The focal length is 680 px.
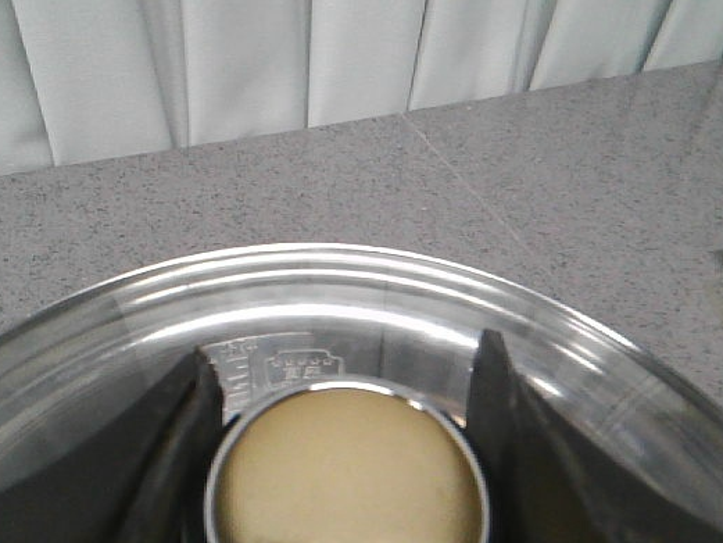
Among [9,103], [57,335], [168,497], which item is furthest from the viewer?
[9,103]

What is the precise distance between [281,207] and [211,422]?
0.363m

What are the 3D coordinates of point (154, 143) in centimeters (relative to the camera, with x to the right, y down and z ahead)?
(-15.1, -9.3, 49.6)

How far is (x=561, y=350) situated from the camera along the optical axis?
207 mm

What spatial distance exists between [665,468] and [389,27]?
412mm

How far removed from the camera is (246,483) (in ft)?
0.310

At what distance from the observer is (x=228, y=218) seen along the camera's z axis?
0.450 metres

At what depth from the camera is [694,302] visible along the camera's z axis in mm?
426

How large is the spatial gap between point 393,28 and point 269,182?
155 millimetres

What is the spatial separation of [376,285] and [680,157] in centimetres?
43.3

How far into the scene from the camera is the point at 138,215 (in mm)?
443

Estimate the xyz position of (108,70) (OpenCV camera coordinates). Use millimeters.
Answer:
(-164, -131, 442)

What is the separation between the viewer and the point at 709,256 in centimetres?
46.2

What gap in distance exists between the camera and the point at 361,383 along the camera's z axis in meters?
0.111

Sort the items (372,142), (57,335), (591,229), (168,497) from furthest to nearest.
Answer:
(372,142) > (591,229) > (57,335) > (168,497)

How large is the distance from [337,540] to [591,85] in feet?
2.080

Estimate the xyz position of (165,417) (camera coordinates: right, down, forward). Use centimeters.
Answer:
(-2.7, 2.0, 9.4)

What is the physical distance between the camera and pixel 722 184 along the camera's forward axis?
53.1 centimetres

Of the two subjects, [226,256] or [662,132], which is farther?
[662,132]

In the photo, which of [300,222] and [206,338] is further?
[300,222]

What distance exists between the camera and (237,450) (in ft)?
0.325

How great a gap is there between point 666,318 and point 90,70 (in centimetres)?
39.1

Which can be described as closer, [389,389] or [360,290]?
[389,389]
